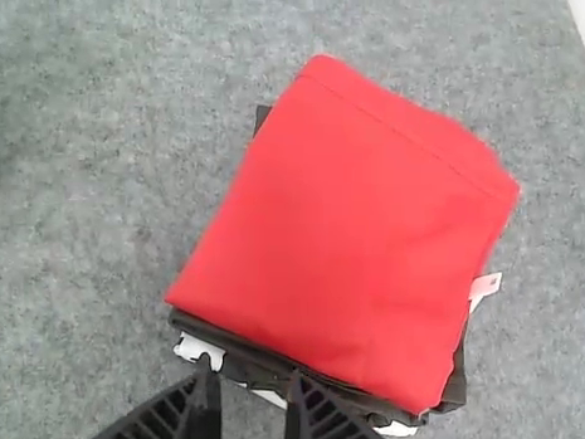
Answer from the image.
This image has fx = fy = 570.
1. Tell me the width of the red cloth in the real world. Tell me briefly.
About 13.4 centimetres, judging by the image.
